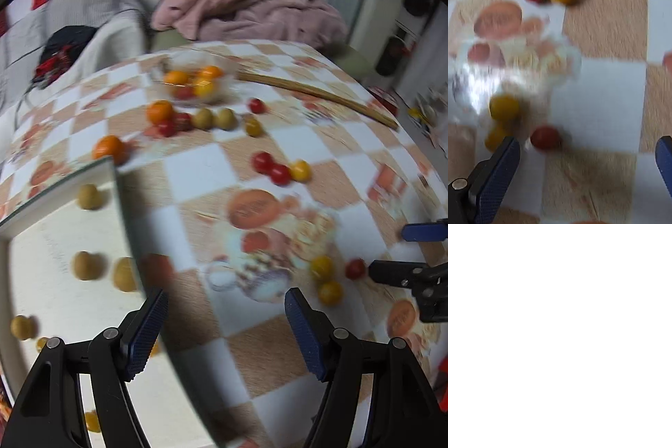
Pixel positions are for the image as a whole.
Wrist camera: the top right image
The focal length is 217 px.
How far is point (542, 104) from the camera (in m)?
0.158
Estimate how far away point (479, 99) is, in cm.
16.9
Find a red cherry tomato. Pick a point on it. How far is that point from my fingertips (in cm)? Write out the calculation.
Where the fingertips would meet: at (588, 142), depth ≈ 12.9 cm
Red cherry tomato: at (545, 137), depth ≈ 13.8 cm
Forward = object depth - fingertip depth = 13.8 - 12.9 = 0.9 cm
Right of the fingertips ≈ -2.8 cm
Down from the fingertips ≈ -0.1 cm
Straight-line distance = √(forward² + right² + down²) = √(0.9² + (-2.8)² + (-0.1)²) = 2.9 cm
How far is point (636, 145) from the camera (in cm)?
14.2
